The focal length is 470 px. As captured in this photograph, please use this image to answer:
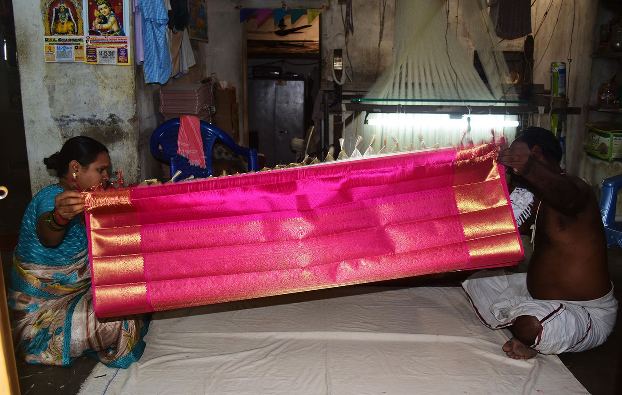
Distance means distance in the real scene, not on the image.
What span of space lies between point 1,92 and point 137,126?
3.78m

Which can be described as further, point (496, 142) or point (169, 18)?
point (169, 18)

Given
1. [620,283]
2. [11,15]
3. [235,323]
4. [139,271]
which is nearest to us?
[139,271]

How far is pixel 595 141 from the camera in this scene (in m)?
5.47

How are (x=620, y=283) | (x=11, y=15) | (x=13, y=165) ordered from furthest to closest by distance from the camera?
(x=13, y=165)
(x=11, y=15)
(x=620, y=283)

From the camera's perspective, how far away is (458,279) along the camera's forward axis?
11.1 ft

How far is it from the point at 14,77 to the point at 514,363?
22.7ft

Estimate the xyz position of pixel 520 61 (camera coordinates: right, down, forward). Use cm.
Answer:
(291, -189, 645)

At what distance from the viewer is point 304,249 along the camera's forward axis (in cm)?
208

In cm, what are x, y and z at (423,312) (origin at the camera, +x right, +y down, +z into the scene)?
(72, 73, 297)

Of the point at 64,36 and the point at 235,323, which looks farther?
the point at 64,36

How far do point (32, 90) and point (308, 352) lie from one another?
3.11 m

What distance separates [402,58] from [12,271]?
10.9 ft

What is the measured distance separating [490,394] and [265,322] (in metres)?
1.31

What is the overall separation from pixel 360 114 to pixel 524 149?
2121 mm

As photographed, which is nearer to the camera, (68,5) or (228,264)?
(228,264)

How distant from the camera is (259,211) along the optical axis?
2.06 meters

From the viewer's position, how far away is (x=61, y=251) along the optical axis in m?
2.38

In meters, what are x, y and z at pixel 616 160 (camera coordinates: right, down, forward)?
(3.43, -0.42, 5.23)

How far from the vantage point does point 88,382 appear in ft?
7.60

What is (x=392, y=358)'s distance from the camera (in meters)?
2.49

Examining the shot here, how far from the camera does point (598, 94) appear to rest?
5766 mm

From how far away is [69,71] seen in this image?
379cm
